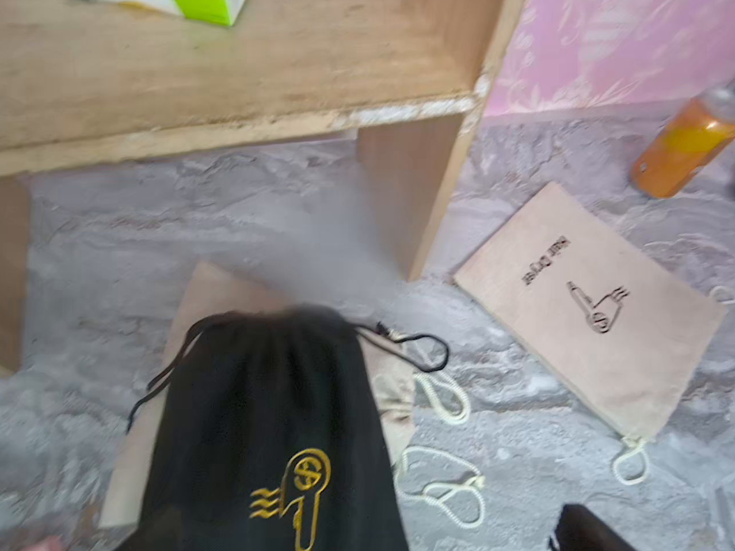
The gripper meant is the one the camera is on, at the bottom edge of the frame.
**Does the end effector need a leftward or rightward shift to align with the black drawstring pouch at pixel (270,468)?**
The black drawstring pouch at pixel (270,468)? left.

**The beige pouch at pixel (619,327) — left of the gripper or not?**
no

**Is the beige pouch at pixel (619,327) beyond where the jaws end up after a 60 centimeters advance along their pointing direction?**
no

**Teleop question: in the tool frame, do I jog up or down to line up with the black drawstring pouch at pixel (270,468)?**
It's down.

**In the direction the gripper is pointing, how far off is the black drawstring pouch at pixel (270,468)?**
8.8 centimeters along the approach axis.

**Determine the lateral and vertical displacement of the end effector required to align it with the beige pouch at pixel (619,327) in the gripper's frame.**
Shift 27.4 centimeters to the right and 12.5 centimeters down.

